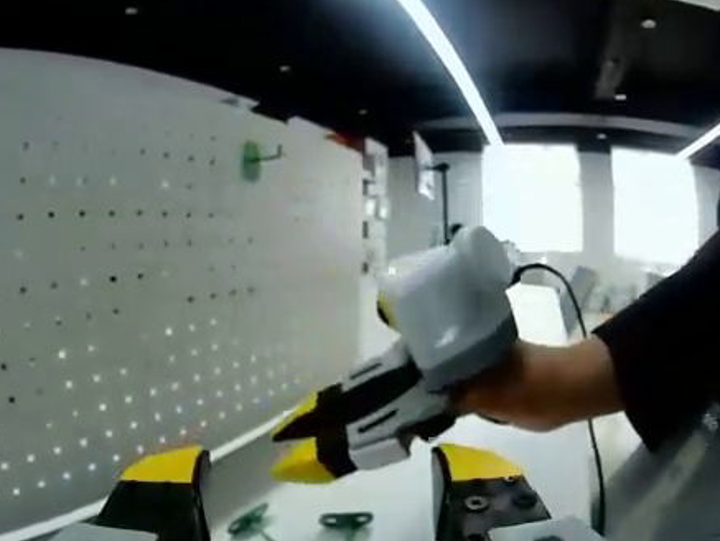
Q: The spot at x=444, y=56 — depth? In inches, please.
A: around 102 in
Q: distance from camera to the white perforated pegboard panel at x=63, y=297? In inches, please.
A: around 7 in
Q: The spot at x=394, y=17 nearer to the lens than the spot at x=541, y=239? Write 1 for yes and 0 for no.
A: 1
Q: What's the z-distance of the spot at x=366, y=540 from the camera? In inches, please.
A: around 9 in
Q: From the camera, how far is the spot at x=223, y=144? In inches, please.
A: around 12 in
